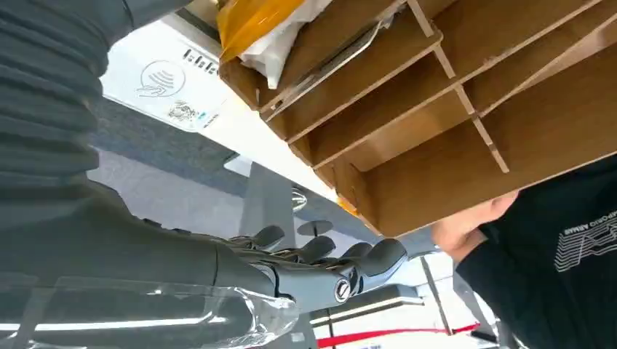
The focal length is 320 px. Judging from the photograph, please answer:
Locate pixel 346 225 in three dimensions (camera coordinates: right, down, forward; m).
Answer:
(0.320, 0.417, 2.676)

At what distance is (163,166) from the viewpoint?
1572 mm

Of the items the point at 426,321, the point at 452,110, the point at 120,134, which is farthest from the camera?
the point at 426,321

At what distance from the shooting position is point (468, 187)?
0.210 m

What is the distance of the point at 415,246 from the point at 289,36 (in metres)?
3.633

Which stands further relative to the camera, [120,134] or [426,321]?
[426,321]

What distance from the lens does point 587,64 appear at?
7.52 inches

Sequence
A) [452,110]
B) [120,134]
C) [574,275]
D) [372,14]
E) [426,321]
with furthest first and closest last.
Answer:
[426,321]
[120,134]
[574,275]
[452,110]
[372,14]

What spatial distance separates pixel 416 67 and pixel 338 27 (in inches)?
2.08

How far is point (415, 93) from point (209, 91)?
5.72 inches

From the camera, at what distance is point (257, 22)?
162mm

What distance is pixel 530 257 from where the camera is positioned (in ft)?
2.256

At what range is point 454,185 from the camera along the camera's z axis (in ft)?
0.711

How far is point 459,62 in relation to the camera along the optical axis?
6.39 inches

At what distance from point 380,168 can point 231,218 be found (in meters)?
2.042

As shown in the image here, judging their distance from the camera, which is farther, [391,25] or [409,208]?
[409,208]

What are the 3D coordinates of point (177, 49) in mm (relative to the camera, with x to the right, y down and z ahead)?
(-84, -81, 200)

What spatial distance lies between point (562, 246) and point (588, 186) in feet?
0.459

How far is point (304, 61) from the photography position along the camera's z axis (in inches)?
6.68

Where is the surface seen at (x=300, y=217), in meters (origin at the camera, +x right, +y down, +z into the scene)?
(-0.067, 0.309, 2.369)

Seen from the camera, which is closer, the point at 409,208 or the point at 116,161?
the point at 409,208

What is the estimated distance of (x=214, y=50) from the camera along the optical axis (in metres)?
0.208

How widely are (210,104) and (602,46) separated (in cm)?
25.9
